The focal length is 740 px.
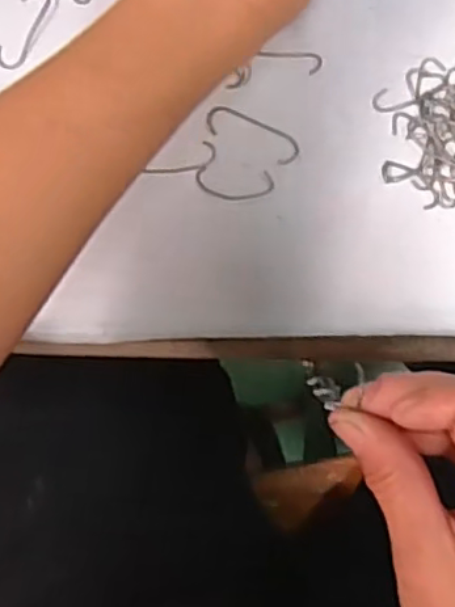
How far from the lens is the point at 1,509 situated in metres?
0.452

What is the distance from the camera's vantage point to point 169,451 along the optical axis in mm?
425

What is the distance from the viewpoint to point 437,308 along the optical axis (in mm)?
352

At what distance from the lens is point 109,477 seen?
422 mm

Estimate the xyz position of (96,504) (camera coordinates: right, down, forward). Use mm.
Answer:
(-68, 107, 419)

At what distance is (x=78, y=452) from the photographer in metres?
0.427

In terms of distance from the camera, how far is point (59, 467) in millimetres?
430

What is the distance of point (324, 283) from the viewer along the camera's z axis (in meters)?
0.360

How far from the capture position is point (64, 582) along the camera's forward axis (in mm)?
409

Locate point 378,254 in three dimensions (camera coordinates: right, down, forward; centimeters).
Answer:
(7.5, -2.4, 36.0)

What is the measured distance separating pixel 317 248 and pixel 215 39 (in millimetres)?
120

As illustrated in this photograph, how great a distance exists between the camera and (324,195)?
36.4 centimetres

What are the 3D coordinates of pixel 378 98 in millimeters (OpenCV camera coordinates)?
(77, -105, 365)
